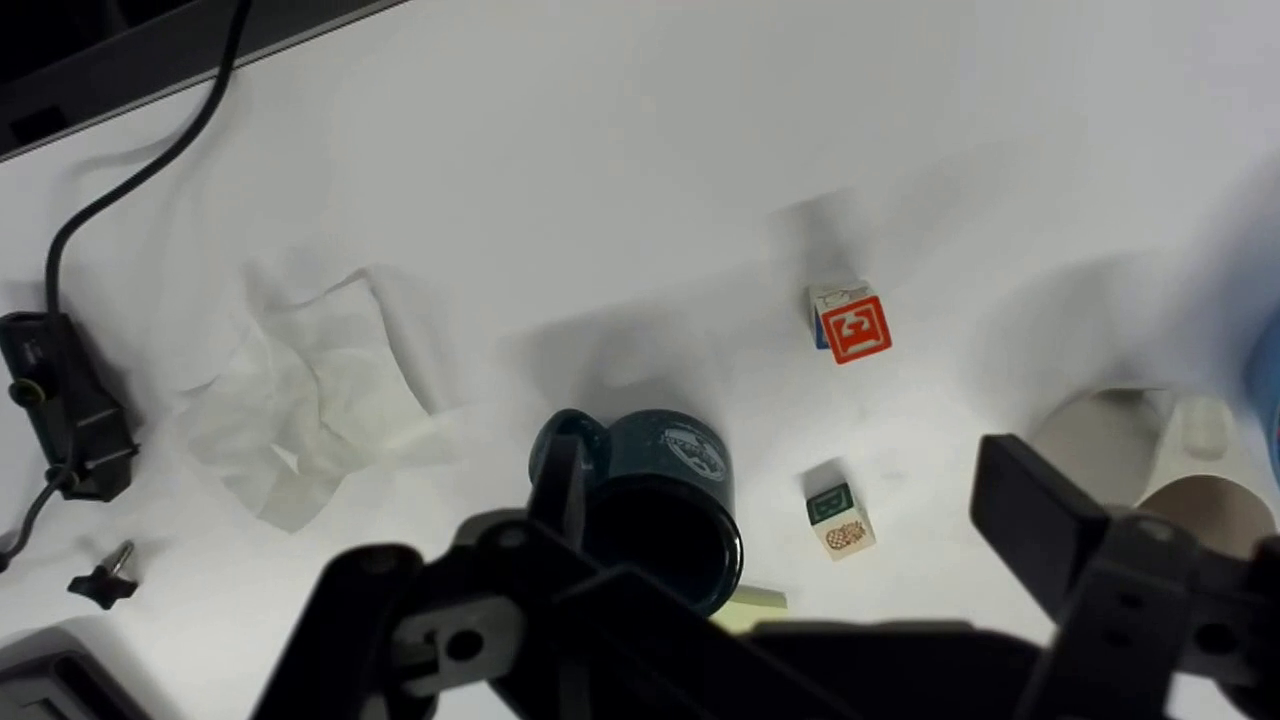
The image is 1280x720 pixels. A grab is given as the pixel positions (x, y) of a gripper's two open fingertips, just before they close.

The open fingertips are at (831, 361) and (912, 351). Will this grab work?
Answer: No

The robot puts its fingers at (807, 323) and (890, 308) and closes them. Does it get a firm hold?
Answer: Yes

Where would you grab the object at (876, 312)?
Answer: [[802, 327], [893, 294]]

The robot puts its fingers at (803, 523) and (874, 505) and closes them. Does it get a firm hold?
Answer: Yes

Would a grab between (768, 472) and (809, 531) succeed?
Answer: No

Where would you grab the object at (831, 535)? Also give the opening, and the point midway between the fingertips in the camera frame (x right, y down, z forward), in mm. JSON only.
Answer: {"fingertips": [[801, 527], [876, 497]], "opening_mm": 52, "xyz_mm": [126, 96, 476]}

